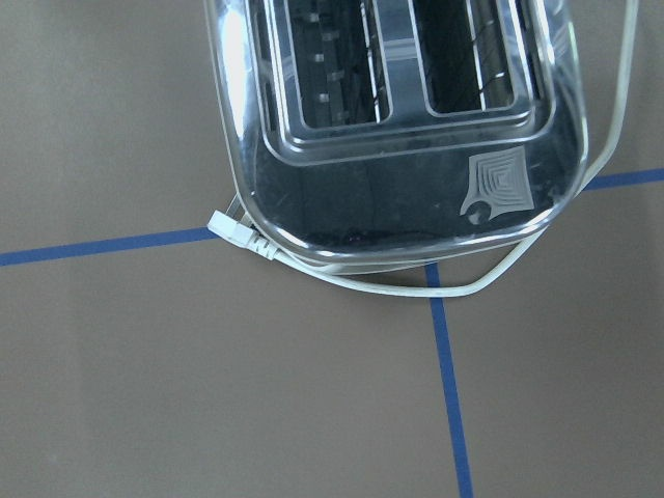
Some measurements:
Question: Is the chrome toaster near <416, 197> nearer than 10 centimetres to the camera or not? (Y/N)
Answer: N.

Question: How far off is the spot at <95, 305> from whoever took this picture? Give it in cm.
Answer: ~37.9 centimetres.

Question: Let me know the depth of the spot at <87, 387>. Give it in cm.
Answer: ~37.3 centimetres.

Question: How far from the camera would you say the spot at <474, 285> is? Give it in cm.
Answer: ~37.5 centimetres.

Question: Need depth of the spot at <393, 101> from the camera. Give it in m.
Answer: ~0.201 metres.

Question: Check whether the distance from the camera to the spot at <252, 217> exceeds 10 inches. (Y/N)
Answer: N.

